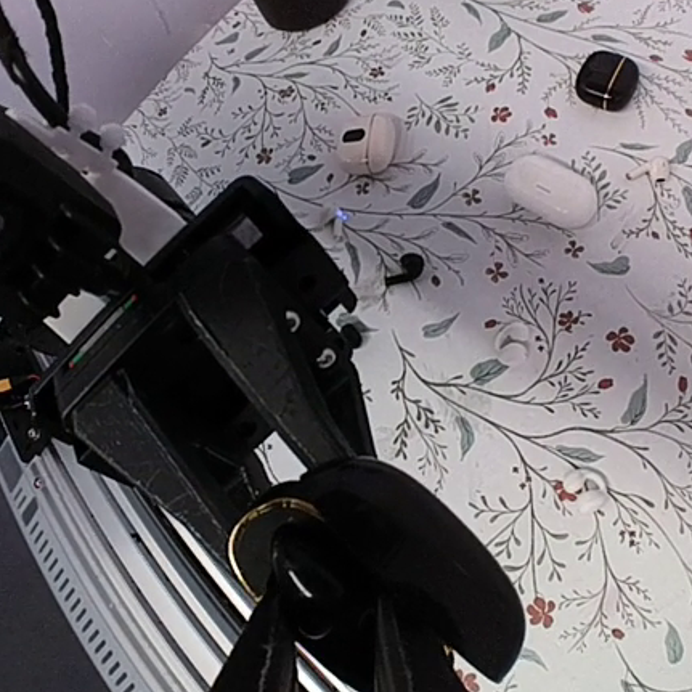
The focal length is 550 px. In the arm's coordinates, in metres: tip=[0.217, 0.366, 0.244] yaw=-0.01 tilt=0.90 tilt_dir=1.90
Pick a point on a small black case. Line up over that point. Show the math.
Small black case: pixel (607, 79)
Spot straight below the gripper: (333, 609)
Offset right in the image ≈ 0.140 m
Offset up in the image ≈ 0.304 m
Image right, in the arm's axes = (cos(yaw), sin(yaw)) = (cos(-0.01), sin(-0.01)) = (1.000, -0.010)
Image up, in the arm's axes = (-sin(yaw), cos(yaw)) = (0.010, 1.000)
Move = offset right * image right + offset up * image up = 0.140 * (1.000, -0.010) + 0.304 * (0.010, 1.000) = (0.143, 0.303) m
Target = tip + move = (0.217, 0.366) + (0.143, 0.303) = (0.360, 0.669) m
Length of the move = sqrt(0.143^2 + 0.303^2) = 0.335 m
Lined up before the move (within 0.02 m)? 0.335 >= 0.02, so no
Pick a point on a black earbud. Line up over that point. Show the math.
Black earbud: pixel (411, 264)
Spot straight below the gripper: (333, 609)
Offset right in the image ≈ -0.031 m, after correcting for the viewing angle (in raw pixels, the point is right of the landing spot)
Offset up in the image ≈ 0.193 m
Image right, in the arm's axes = (cos(yaw), sin(yaw)) = (cos(-0.01), sin(-0.01)) = (1.000, -0.010)
Image up, in the arm's axes = (-sin(yaw), cos(yaw)) = (0.010, 1.000)
Move = offset right * image right + offset up * image up = -0.031 * (1.000, -0.010) + 0.193 * (0.010, 1.000) = (-0.029, 0.193) m
Target = tip + move = (0.217, 0.366) + (-0.029, 0.193) = (0.188, 0.559) m
Length of the move = sqrt((-0.029)^2 + 0.193^2) = 0.195 m
Lined up before the move (within 0.02 m)? 0.195 >= 0.02, so no
